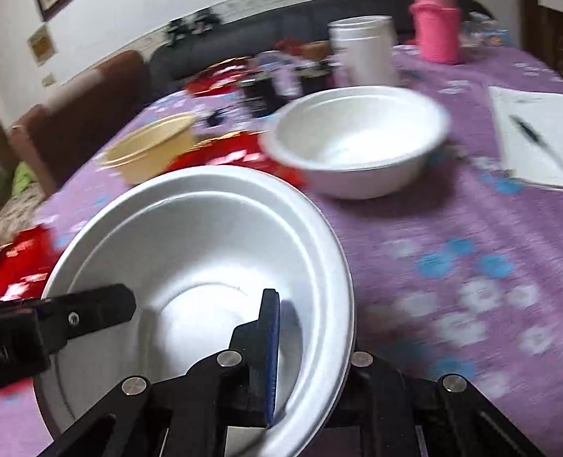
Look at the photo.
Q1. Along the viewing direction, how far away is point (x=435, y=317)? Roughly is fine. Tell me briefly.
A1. The distance between the lens and point (x=435, y=317) is 156 mm.

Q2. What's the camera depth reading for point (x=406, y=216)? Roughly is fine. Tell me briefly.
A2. The depth of point (x=406, y=216) is 216 mm.

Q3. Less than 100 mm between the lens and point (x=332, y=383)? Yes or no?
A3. yes

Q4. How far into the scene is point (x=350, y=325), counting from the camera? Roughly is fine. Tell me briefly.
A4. The camera sees point (x=350, y=325) at a depth of 80 mm.

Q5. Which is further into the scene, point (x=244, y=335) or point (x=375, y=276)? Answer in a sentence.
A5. In terms of distance to the camera, between point (x=244, y=335) and point (x=375, y=276) the larger belongs to point (x=375, y=276).

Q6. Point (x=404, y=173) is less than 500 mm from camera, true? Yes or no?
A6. yes

